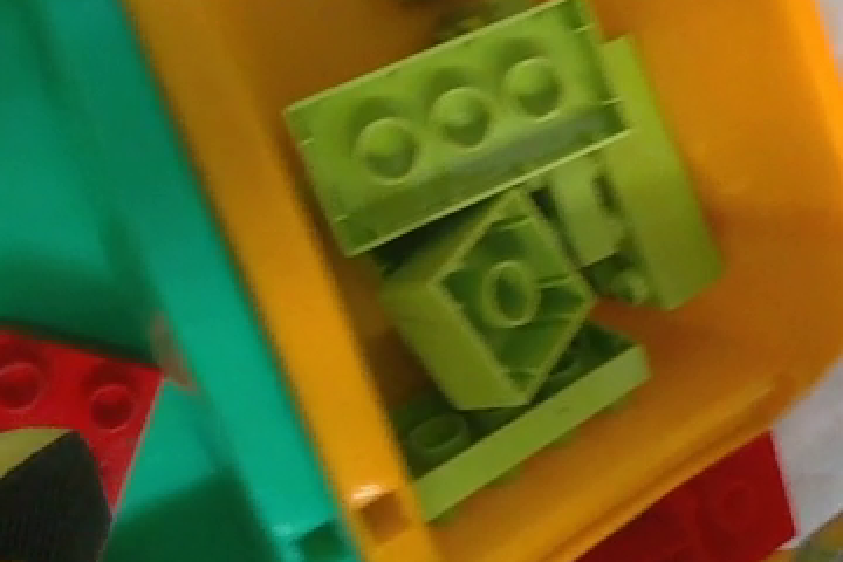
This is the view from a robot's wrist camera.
The horizontal offset in the image from the tool tip to the lime legos near (476, 139) is 0.6 inches left.
Along the gripper's pointing direction, the lime legos near (476, 139) lies ahead of the fingertips by 3.8 inches.
